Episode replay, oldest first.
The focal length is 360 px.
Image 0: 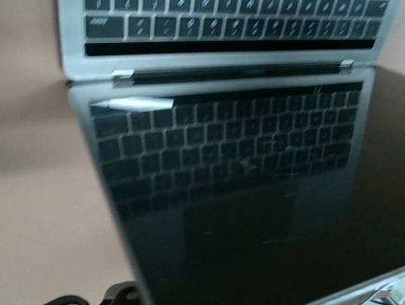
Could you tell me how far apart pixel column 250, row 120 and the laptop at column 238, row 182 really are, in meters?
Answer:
Approximately 0.069 meters
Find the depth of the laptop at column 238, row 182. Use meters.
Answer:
Approximately 0.167 meters
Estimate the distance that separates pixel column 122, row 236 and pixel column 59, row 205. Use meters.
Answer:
Approximately 0.200 meters
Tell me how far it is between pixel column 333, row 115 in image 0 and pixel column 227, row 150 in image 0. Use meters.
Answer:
Approximately 0.096 meters
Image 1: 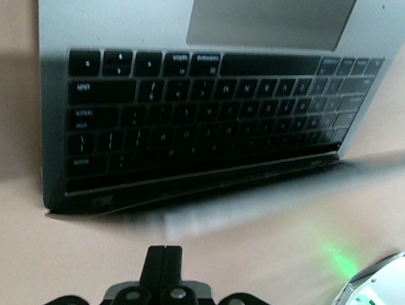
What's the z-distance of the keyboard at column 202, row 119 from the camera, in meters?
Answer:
Approximately 0.264 meters
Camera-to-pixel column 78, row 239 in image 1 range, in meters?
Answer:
Approximately 0.284 meters
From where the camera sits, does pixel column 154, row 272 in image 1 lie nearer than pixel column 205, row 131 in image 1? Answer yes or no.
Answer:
Yes
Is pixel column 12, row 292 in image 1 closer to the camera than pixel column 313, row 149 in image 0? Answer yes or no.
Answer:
No
